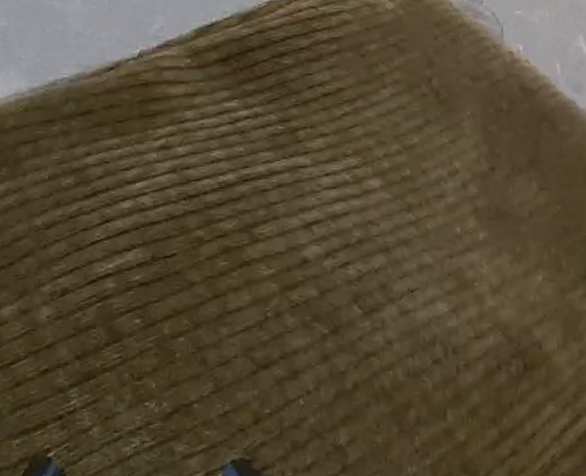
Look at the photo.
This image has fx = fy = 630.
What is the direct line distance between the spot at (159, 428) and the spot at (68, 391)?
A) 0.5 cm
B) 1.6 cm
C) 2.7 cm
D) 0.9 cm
C
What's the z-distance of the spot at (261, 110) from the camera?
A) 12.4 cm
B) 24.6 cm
B
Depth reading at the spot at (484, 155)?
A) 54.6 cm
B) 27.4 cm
B
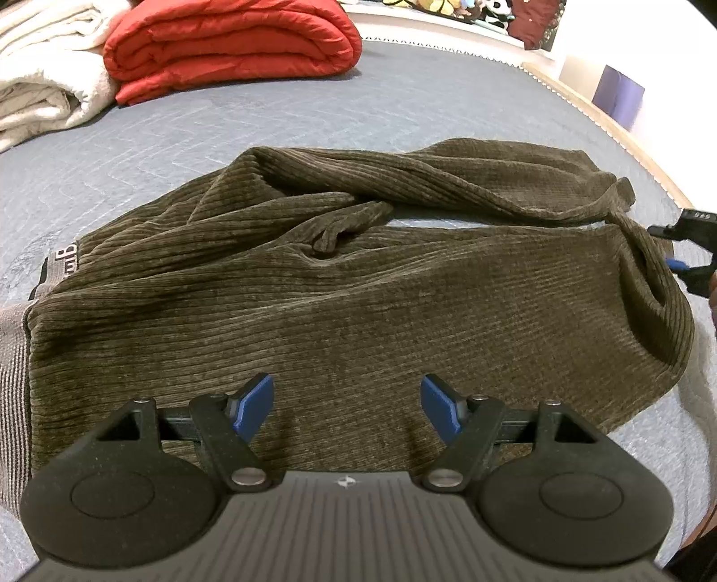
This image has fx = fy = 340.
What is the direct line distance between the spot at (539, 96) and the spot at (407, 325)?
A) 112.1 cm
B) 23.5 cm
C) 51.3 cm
A
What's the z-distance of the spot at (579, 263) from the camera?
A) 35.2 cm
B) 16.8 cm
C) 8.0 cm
A
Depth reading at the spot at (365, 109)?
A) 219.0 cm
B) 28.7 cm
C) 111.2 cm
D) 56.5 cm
D
